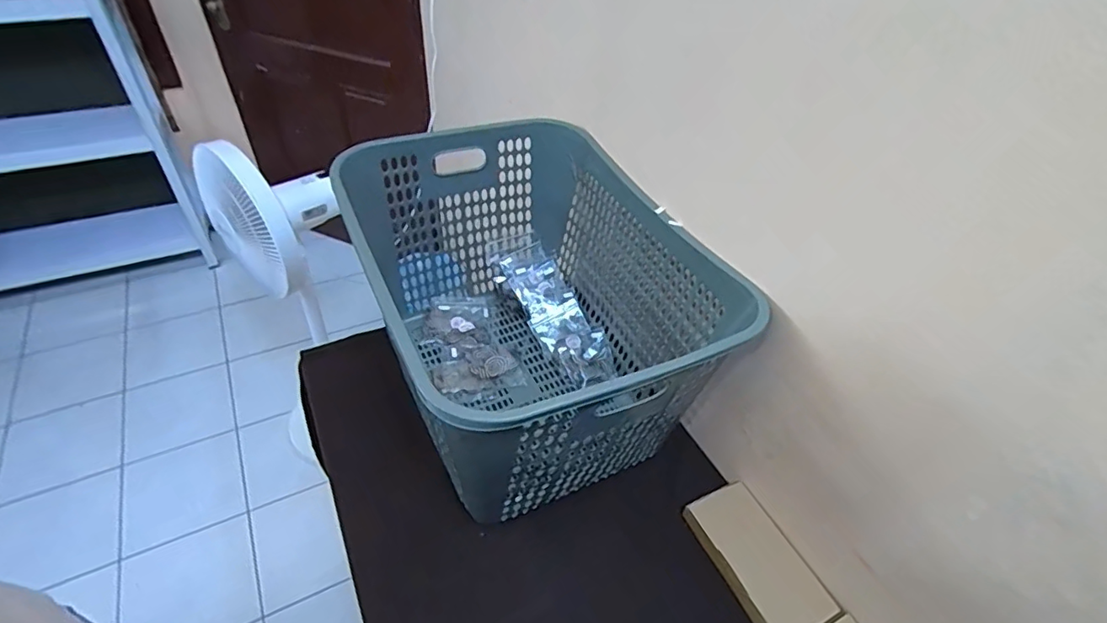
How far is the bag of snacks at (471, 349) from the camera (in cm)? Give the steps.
Endpoints: (442, 296), (481, 397)
Actual size ~ 19.6 cm
Size in pixels = sqrt((481 - 442)**2 + (397 - 296)**2) = 108 px
Focal length ~ 540 px
Depth = focal length * actual size / size in pixels = 540 * 19.6 / 108 = 98.0 cm
